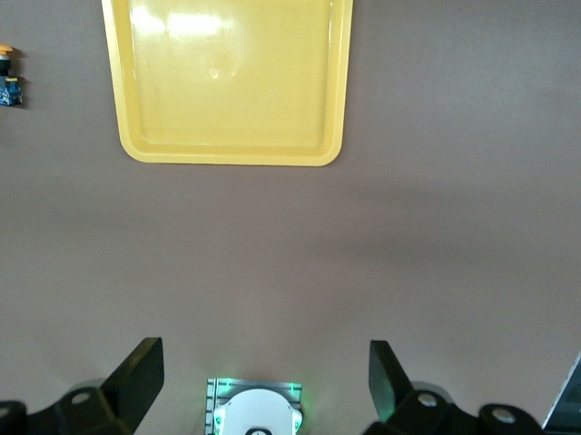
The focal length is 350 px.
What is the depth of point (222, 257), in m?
0.624
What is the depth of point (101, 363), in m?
0.695
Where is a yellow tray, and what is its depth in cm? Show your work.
Location: (234, 82)
Edges: (113, 82), (345, 82)
Apparent size = 345 - 113 = 232 px
True size ≈ 33.0 cm
Distance = focal length * true size / apparent size = 350 * 33.0 / 232 = 49.8 cm
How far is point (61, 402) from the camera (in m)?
0.104
